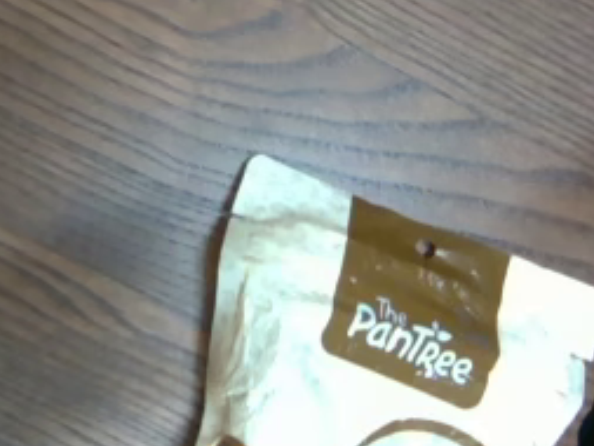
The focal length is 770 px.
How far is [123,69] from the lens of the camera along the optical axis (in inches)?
11.09

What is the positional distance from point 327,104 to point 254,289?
79 millimetres

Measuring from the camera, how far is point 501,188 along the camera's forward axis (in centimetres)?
32.5

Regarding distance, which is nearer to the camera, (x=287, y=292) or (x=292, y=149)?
(x=287, y=292)

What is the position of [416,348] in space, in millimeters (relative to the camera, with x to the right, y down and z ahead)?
(42, 45, 294)

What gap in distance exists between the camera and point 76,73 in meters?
0.28

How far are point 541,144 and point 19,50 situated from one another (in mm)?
213

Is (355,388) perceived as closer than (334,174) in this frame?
Yes

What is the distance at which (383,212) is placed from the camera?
0.31 meters

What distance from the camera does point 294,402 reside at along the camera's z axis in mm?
271

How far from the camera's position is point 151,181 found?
11.24 inches

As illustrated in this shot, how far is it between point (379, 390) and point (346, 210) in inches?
2.63

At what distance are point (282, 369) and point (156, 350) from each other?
0.05m

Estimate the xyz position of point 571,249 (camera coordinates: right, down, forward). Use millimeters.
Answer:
(110, 10, 334)

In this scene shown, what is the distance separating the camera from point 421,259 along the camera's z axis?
0.995 feet

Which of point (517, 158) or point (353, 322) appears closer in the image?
point (353, 322)

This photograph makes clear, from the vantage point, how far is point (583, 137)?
335 mm

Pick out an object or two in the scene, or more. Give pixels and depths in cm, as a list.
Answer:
- tan snack pouch [416,350]: 29.4 cm
